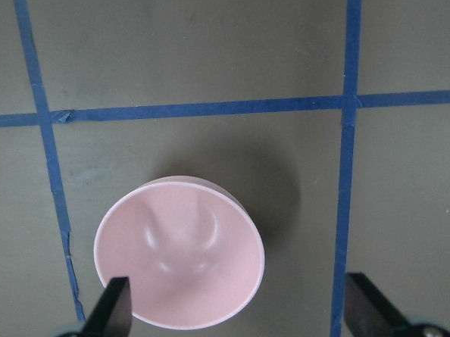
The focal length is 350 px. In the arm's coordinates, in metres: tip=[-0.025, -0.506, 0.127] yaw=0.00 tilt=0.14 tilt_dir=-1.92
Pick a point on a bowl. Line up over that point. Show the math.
Bowl: pixel (185, 241)
Going straight down, the gripper lands at: (232, 190)
Gap right in the picture ≈ -0.040 m
Gap up in the picture ≈ -0.045 m
Picture right, in the arm's axes = (cos(yaw), sin(yaw)) = (cos(0.00), sin(0.00)) = (1.000, 0.000)
Picture up, in the arm's axes = (-sin(yaw), cos(yaw)) = (0.000, 1.000)
Move = gap right × picture right + gap up × picture up = -0.040 × (1.000, 0.000) + (-0.045) × (0.000, 1.000) = (-0.040, -0.045) m
Goal = tip + move = (-0.025, -0.506) + (-0.040, -0.045) = (-0.065, -0.551) m
Distance to move = √((-0.040)² + (-0.045)²) = 0.060 m
Already lined up (within 0.02 m)? 0.060 ≥ 0.02, so no
